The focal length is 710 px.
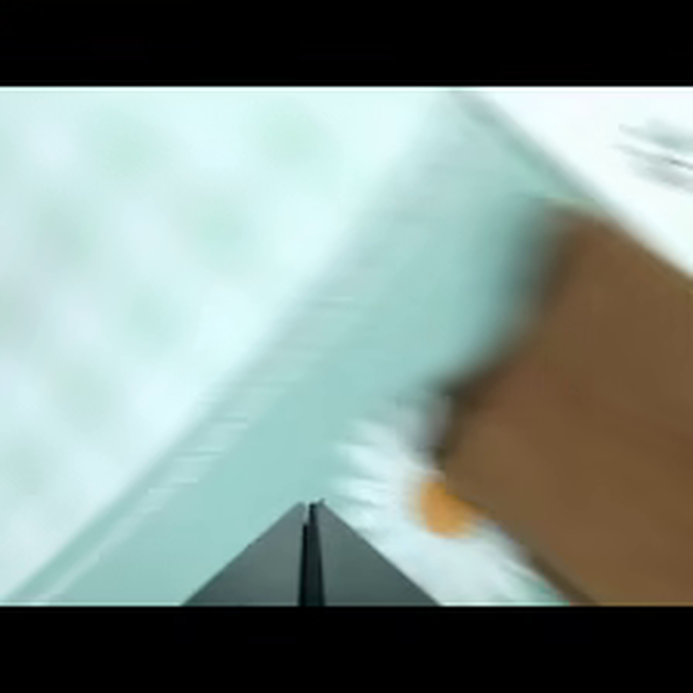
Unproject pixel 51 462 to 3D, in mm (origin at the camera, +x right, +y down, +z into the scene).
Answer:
(-182, 57, 518)

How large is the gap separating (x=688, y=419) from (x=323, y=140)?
0.265 metres

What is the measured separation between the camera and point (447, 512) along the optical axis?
1.408 feet

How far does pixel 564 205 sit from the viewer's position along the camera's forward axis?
400mm

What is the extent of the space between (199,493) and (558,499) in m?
0.229

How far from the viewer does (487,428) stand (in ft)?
1.374

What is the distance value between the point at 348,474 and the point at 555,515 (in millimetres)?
124

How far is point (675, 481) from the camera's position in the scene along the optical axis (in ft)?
1.273

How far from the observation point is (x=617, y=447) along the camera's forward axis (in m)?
0.396

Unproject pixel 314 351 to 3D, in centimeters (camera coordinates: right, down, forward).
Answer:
(0.8, -2.2, 45.0)

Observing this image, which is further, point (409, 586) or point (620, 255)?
point (620, 255)

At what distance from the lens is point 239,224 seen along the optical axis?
46.0cm

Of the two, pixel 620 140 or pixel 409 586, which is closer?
pixel 409 586

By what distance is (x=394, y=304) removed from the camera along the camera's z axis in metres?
0.433

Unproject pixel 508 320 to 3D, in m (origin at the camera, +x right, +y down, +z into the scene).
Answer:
(0.121, -0.038, 0.412)

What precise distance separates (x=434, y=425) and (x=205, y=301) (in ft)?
0.559

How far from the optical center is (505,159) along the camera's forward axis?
408mm

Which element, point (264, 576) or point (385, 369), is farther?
point (385, 369)

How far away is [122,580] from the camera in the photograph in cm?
50.4

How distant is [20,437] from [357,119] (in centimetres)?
32.8
